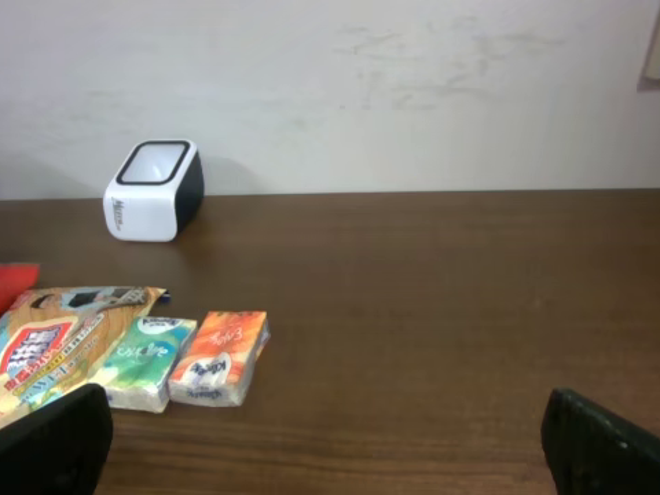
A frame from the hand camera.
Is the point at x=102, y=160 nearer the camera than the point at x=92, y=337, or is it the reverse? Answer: Between the point at x=92, y=337 and the point at x=102, y=160, the nearer to the camera turns out to be the point at x=92, y=337.
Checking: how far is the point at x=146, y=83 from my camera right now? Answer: In camera coordinates, the point at x=146, y=83 has a depth of 58.1cm.
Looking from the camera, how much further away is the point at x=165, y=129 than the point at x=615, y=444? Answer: In this image, the point at x=165, y=129 is behind the point at x=615, y=444 by roughly 53.8cm.
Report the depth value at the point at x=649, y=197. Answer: The point at x=649, y=197 sits 57.8cm from the camera.
